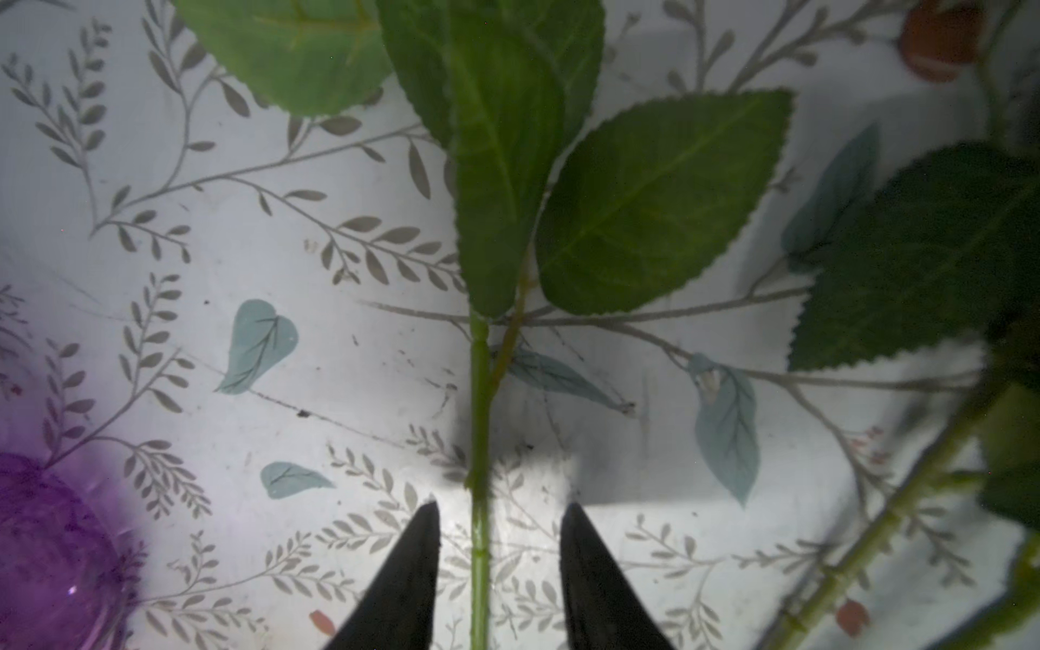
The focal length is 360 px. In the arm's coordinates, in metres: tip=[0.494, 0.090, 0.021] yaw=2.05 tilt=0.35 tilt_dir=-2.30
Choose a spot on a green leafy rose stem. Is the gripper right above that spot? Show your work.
Green leafy rose stem: pixel (792, 626)
Where the gripper would land: (501, 501)
Error right in the picture ≈ 0.079 m
Error up in the picture ≈ -0.028 m
Picture right, in the arm's axes = (cos(yaw), sin(yaw)) = (cos(2.05), sin(2.05)) = (-0.461, 0.887)
Picture up, in the arm's axes = (-sin(yaw), cos(yaw)) = (-0.887, -0.461)
Move = error right × picture right + error up × picture up = 0.079 × (-0.461, 0.887) + (-0.028) × (-0.887, -0.461) = (-0.012, 0.083) m
Goal = tip + move = (0.494, 0.090) + (-0.012, 0.083) = (0.482, 0.173) m
Distance to move = √((-0.012)² + 0.083²) = 0.084 m
Lined up (within 0.02 m)? 0.084 ≥ 0.02, so no
